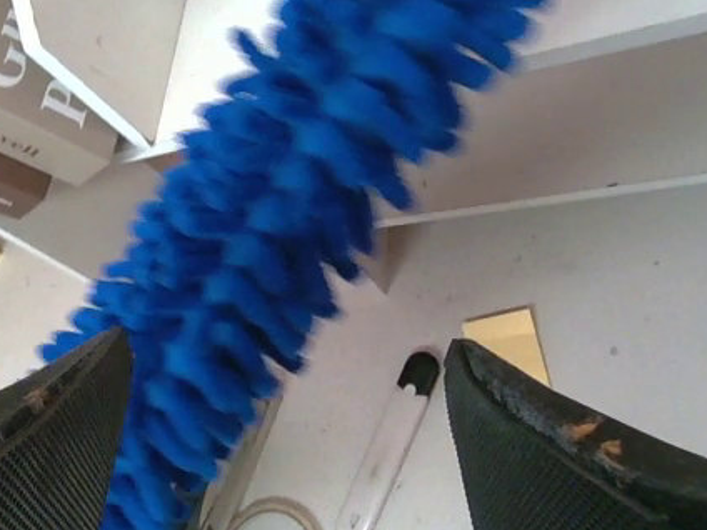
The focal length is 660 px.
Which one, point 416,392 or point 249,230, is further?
point 416,392

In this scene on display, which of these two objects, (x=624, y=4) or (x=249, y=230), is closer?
(x=249, y=230)

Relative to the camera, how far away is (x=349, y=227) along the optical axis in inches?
7.28

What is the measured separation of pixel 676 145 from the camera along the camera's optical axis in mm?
394

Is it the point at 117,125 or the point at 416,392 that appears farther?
the point at 416,392

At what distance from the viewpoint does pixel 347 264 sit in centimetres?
19.0

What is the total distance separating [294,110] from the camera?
0.597 feet

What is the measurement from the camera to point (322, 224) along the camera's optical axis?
0.18m

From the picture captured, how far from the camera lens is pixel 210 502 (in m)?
0.51

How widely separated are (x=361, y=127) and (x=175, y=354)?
80mm

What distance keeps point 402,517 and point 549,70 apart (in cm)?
32.7

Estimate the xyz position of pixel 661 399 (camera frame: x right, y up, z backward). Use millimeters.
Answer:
(203, -89, -454)

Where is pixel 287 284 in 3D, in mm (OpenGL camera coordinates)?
(-19, -5, -183)

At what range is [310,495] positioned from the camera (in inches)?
20.25

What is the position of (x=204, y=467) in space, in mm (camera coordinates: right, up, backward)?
(-46, -62, -197)

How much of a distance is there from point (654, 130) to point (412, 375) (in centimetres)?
23.4

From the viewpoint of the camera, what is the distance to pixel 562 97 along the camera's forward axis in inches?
17.08

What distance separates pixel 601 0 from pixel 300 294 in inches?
8.16

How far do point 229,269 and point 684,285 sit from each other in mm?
396

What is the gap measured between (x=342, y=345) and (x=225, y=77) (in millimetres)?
262

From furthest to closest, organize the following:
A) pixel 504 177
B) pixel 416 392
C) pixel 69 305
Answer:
pixel 69 305
pixel 416 392
pixel 504 177

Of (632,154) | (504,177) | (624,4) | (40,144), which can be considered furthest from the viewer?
(504,177)

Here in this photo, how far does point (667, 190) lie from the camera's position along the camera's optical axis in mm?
512
